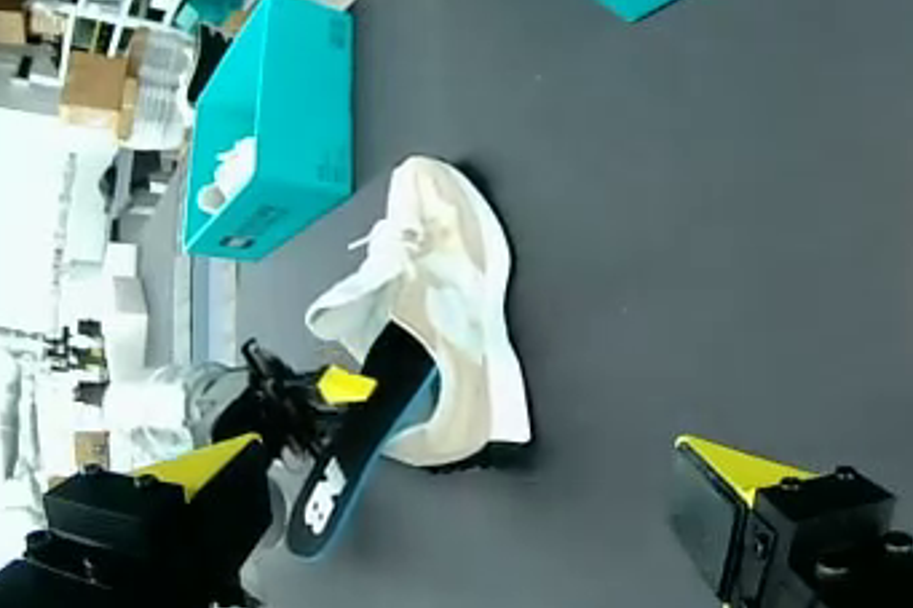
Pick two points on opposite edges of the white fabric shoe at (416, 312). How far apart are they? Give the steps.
Actual span: about 16.2 cm
Edge pixels: (309, 325), (503, 302)
Span in pixels = sqrt((503 - 309)^2 + (325 - 302)^2) = 195 px
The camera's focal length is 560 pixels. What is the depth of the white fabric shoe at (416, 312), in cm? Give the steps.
Depth = focal length * actual span / span in pixels = 560 * 16.2 / 195 = 46.5 cm
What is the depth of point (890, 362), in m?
0.25
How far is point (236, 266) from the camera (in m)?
1.06
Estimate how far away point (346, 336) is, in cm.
43.1
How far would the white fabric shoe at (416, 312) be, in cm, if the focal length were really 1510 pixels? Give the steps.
Depth = focal length * actual span / span in pixels = 1510 * 16.2 / 195 = 125.4 cm
